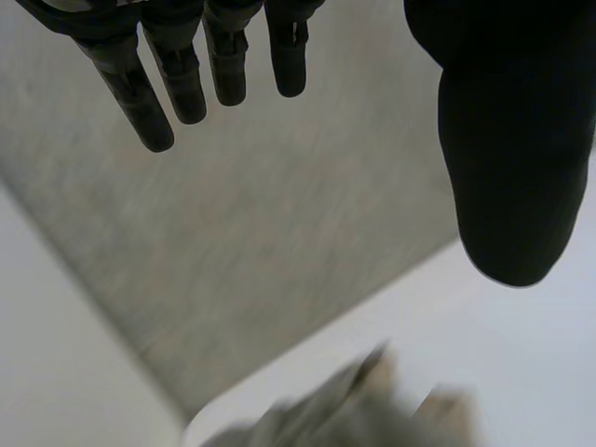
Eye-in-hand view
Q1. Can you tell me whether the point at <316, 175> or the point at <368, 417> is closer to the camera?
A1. The point at <368, 417>

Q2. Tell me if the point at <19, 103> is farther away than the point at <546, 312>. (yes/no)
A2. Yes

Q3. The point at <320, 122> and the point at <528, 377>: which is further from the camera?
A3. The point at <320, 122>

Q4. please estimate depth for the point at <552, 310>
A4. 379 mm

